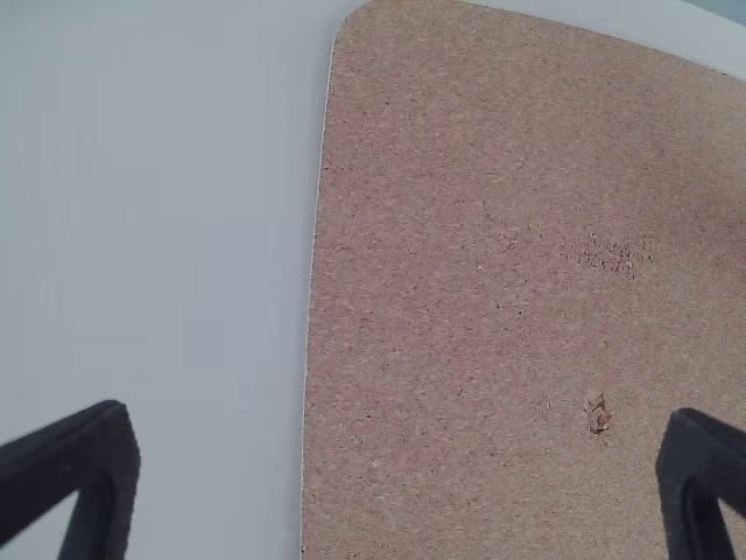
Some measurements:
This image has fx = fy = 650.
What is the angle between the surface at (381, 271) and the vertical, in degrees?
89
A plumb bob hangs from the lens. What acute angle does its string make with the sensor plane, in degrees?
76
